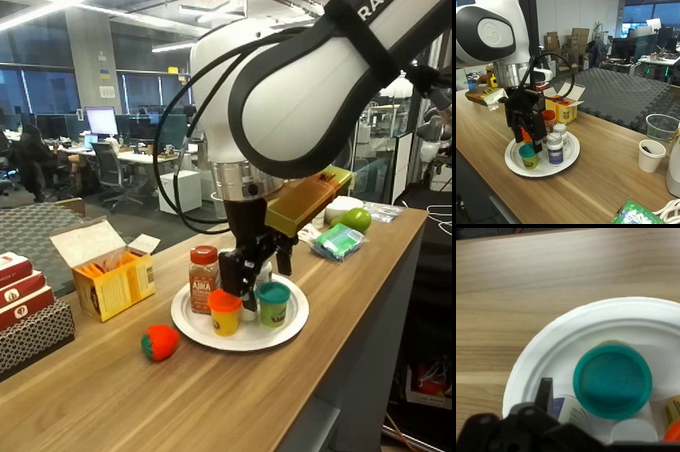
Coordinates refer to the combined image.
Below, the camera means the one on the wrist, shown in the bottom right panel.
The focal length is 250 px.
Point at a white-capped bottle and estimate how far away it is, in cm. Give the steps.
Pixel: (633, 431)
Opposite edges: (611, 431), (654, 421)
Apparent span = √((654 − 611)² + (431 − 421)²) = 44 px
Real span ≈ 2.9 cm
Depth = focal length × real span / apparent span = 250 × 2.9 / 44 = 16.5 cm
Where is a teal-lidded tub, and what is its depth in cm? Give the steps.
Pixel: (612, 382)
Opposite edges: (577, 363), (648, 399)
Apparent span = √((648 − 577)² + (399 − 363)²) = 80 px
Real span ≈ 5.0 cm
Depth = focal length × real span / apparent span = 250 × 5.0 / 80 = 15.6 cm
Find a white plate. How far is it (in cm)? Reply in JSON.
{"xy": [637, 308], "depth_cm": 18.0}
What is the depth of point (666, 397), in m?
0.211
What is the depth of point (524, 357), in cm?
20.3
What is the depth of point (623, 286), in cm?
19.5
